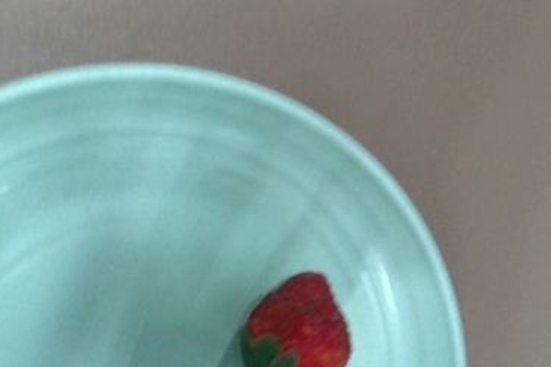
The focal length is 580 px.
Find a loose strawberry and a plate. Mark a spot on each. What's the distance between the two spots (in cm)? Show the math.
Loose strawberry: pixel (299, 336), depth ≈ 16.2 cm
Plate: pixel (30, 281), depth ≈ 16.3 cm
Gap in the image plane ≈ 7.7 cm
Depth gap = 16.3 - 16.2 = 0.1 cm
Total distance = √(gap in the image plane² + depth gap²) = √(7.7² + 0.1²) = 7.7 cm
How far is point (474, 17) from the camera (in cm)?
20.1
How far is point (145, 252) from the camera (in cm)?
17.1
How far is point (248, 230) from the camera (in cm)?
17.8
